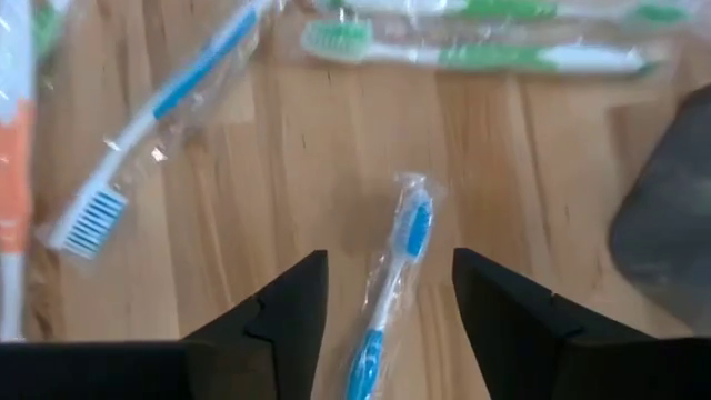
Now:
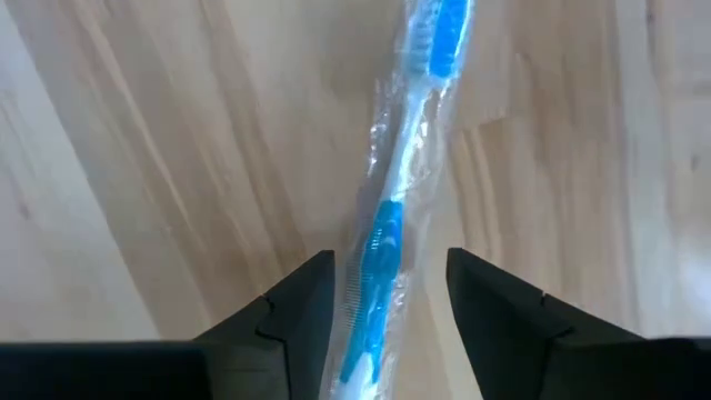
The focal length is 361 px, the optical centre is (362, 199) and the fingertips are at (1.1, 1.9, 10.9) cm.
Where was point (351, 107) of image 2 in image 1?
[355, 264]
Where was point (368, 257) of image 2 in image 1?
[355, 370]
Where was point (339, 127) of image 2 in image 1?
[346, 277]
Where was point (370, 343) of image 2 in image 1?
out of view
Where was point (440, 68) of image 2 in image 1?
[413, 250]
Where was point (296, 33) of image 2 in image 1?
[327, 219]
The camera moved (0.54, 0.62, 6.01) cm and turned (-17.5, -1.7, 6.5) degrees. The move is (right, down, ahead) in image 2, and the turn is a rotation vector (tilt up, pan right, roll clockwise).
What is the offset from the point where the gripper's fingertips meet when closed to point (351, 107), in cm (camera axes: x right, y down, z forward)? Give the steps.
Same point in image 1: (355, 264)
Lens distortion: small
With the camera's turn undone = (355, 264) rotated by (17.5, 1.7, -6.5) degrees = (367, 153)
Parallax in y = 153 - 107 = 46 px
Pixels from centre = 153 - 199 = -46 px
Depth = (focal length * move down - pixels from centre * move ahead) / parallax = (361 * 0.62 - (-46) * 6.01) / 46 = (223.82 - (-276.46)) / 46 = 500.28 / 46 = 10.9 cm
Right of the camera = (x - centre x) * depth / focal length = (351 - 362) * 10.9 / 361 = -0.3 cm
Down from the camera = (y - centre y) * depth / focal length = (107 - 199) * 10.9 / 361 = -2.8 cm
From the fingertips = (right, down, depth) - fingertips = (-0.3, -2.8, 10.9) - (1.1, 1.9, 10.9) = (-1.4, -4.7, 0.0) cm
Between the fingers? no
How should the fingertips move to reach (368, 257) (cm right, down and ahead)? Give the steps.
Same point in image 1: (355, 370)
Lens distortion: small, but the shift is too small to rely on once the turn is undone
Estimated depth ~ 10.9 cm
Right of the camera = (x - centre x) * depth / focal length = (368 - 362) * 10.9 / 361 = 0.2 cm
Down from the camera = (y - centre y) * depth / focal length = (257 - 199) * 10.9 / 361 = 1.8 cm
From the fingertips = (right, down, depth) - fingertips = (0.2, 1.8, 10.9) - (1.1, 1.9, 10.9) = (-0.9, -0.1, 0.0) cm
Between the fingers? yes
